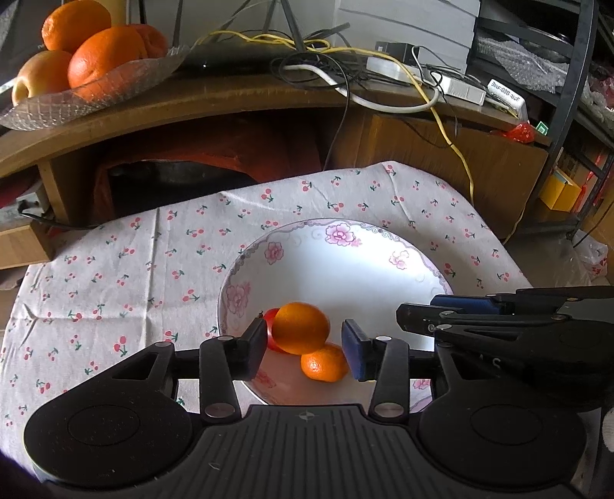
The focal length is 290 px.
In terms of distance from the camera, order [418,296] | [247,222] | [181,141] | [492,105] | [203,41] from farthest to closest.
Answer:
1. [492,105]
2. [203,41]
3. [181,141]
4. [247,222]
5. [418,296]

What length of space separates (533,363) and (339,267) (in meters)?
0.200

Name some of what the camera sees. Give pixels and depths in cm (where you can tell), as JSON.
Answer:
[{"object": "cherry-print cloth", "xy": [115, 268], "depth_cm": 24.5}, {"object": "smaller orange", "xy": [324, 362], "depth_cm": 17.2}, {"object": "red fruit", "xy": [270, 318]}, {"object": "plate", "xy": [345, 265], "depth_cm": 26.1}]

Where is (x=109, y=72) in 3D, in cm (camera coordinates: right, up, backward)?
(-16.5, 15.6, -15.8)

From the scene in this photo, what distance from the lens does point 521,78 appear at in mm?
420

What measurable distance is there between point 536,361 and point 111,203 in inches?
16.66

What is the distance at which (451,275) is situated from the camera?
0.273 metres

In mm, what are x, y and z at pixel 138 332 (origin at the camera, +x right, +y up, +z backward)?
(-140, -62, -204)

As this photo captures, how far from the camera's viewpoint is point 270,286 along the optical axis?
23.6 cm

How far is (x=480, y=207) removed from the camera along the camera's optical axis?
457 millimetres

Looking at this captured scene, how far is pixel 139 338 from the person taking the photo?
0.659ft

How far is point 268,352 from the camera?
0.195 m

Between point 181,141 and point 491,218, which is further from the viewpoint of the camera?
point 491,218

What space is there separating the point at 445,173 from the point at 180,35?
0.542 m

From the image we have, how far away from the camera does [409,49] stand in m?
0.376

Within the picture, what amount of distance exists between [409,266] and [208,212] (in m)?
0.220

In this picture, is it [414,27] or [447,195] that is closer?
[447,195]

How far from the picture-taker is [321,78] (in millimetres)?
284
